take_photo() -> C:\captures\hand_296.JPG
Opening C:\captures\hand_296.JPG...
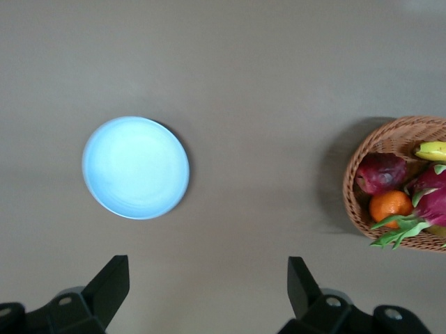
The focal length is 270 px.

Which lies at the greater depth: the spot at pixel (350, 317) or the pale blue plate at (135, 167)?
pale blue plate at (135, 167)
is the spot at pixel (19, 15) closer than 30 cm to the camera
no
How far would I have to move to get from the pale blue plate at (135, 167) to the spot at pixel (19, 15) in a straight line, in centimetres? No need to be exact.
34
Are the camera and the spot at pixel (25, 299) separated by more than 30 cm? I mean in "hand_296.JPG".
yes
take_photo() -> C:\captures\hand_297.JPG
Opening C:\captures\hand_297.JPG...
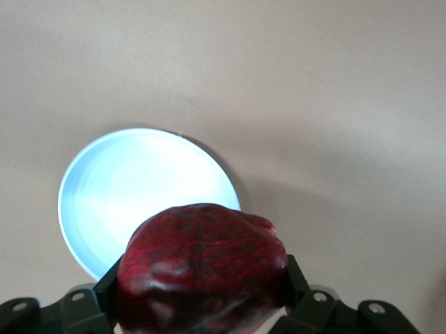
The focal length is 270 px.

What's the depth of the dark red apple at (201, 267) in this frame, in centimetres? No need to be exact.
11
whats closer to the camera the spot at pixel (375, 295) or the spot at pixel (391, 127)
spot at pixel (391, 127)
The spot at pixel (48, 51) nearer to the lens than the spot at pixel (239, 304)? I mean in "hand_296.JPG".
yes
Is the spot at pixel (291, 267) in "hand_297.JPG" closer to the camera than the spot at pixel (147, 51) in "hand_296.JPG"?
yes
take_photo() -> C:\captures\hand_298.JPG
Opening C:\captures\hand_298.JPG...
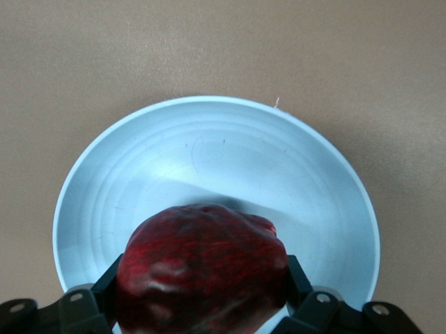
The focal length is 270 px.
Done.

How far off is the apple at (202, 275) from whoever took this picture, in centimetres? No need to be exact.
11
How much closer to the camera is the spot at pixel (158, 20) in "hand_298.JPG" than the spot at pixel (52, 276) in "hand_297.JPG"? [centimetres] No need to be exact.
18
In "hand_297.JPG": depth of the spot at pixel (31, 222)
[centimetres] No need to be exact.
32
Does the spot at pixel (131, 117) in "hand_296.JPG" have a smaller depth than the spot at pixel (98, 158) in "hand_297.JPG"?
no
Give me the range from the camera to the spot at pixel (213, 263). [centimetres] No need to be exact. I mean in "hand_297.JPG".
11
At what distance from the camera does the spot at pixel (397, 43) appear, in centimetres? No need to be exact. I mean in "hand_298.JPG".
16
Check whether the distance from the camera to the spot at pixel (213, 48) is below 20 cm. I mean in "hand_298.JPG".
yes
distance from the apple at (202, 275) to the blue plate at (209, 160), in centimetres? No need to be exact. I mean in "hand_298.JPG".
8
